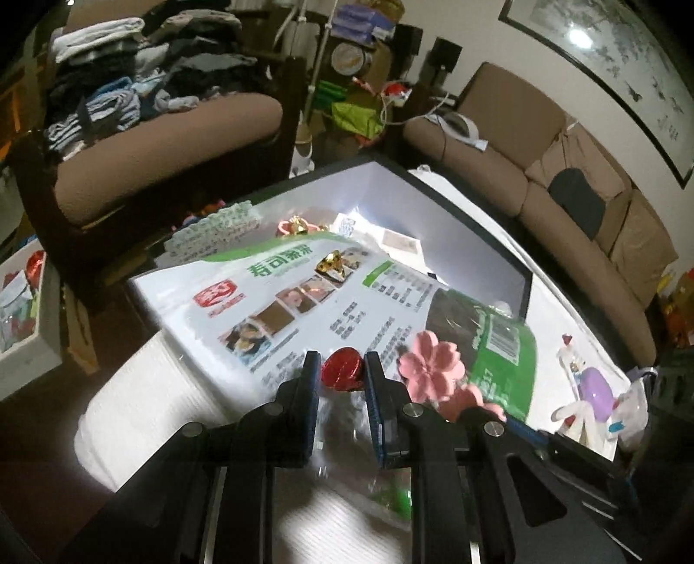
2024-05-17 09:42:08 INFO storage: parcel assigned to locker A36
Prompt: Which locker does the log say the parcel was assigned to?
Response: The parcel was assigned to locker A36.

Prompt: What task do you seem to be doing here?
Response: I seem to be picking up or moving a small red object above a cluttered table.

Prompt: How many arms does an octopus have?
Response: Eight arms

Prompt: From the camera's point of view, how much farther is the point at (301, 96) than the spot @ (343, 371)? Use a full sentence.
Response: Relative to the spot @ (343, 371), the point at (301, 96) is further back by 60.6 cm.

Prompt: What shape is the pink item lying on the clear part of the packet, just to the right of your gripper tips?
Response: A flower with rounded petals

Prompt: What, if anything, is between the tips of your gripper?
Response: A small, shiny red object is between my gripper tips.

